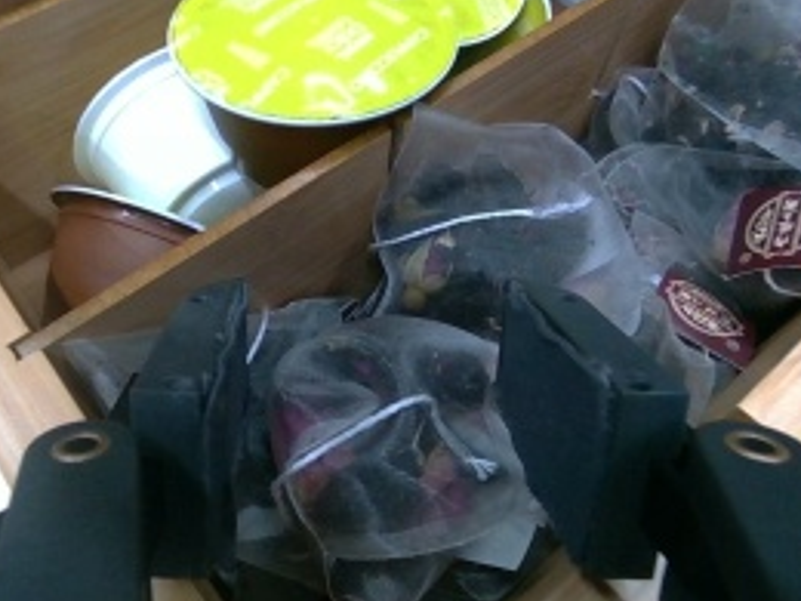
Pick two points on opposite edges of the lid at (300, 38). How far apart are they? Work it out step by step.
Physical span ≈ 5.1 cm
Edges: (170, 38), (454, 38)
Span in pixels = 454 − 170 = 284 px
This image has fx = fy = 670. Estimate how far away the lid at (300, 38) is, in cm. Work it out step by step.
Depth = focal length × physical span ÷ span in pixels = 670 × 5.1 ÷ 284 = 12.0 cm
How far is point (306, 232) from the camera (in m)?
0.120
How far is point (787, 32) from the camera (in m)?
0.125
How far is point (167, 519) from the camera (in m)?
0.068
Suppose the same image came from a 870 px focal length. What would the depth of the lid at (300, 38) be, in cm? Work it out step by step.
Depth = focal length × physical span ÷ span in pixels = 870 × 5.1 ÷ 284 = 15.6 cm
